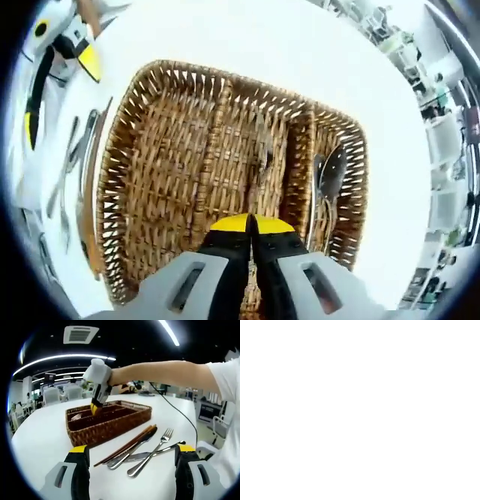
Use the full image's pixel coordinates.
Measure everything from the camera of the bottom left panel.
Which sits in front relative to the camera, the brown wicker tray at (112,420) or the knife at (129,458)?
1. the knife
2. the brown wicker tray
1
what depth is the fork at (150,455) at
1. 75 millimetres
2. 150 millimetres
2
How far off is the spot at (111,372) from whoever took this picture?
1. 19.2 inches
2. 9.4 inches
2
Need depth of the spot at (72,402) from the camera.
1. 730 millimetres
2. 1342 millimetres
1
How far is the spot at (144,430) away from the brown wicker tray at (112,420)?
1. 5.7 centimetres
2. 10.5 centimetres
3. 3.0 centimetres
2
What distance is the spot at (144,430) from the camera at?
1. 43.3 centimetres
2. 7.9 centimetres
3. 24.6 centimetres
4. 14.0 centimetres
3
